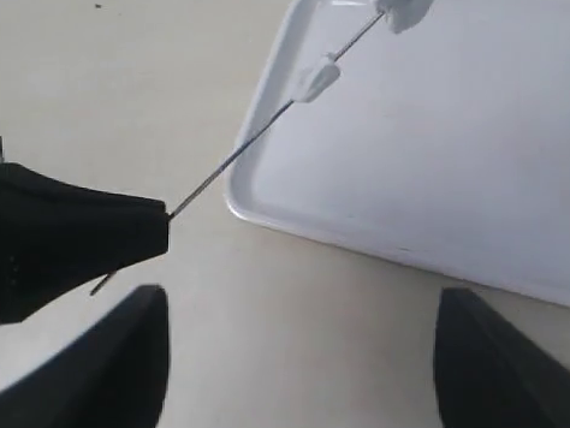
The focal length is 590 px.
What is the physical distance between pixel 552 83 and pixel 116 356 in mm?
334

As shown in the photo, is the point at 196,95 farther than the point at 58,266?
Yes

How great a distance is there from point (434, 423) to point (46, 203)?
0.744 ft

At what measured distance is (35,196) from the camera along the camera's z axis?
0.198 metres

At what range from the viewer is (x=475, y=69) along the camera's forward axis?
14.69 inches

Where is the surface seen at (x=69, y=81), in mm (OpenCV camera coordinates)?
(-194, -120, 535)

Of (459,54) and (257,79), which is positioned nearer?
(459,54)

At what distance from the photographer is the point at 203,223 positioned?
423 mm

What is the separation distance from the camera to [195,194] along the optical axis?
0.424 m

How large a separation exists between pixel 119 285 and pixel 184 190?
0.267 ft

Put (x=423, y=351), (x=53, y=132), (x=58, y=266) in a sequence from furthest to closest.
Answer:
(x=53, y=132), (x=423, y=351), (x=58, y=266)

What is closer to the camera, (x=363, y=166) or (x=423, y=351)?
(x=423, y=351)

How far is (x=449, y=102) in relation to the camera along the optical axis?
37.3 cm

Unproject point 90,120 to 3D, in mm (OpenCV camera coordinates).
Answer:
(-164, -79, 506)

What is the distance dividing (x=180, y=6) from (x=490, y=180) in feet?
1.029

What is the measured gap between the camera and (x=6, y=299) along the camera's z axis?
19.3 centimetres

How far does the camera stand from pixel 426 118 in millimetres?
376

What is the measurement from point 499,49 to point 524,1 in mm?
38

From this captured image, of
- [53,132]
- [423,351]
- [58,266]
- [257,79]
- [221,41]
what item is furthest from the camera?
[53,132]

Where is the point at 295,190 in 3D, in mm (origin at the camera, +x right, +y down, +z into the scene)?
(7, -16, 399)

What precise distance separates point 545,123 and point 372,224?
11.9 centimetres

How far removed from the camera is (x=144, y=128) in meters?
0.477

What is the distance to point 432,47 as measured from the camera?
39.2 centimetres
